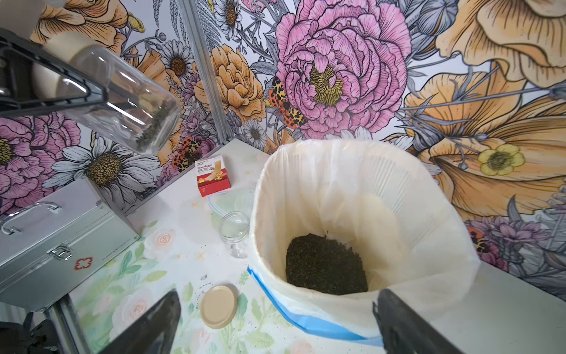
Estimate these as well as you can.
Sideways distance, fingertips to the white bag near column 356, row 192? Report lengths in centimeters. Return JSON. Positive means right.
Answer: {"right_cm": 15.2}
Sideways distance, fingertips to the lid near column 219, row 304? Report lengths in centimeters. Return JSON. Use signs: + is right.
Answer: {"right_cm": -13.6}
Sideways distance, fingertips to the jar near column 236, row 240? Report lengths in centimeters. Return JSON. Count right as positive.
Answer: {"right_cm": -10.1}
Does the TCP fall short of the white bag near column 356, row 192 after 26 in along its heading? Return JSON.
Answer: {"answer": false}
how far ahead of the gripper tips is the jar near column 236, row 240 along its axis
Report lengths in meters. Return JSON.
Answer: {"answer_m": 0.305}
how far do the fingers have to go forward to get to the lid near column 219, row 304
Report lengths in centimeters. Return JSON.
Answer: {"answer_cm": 22.7}
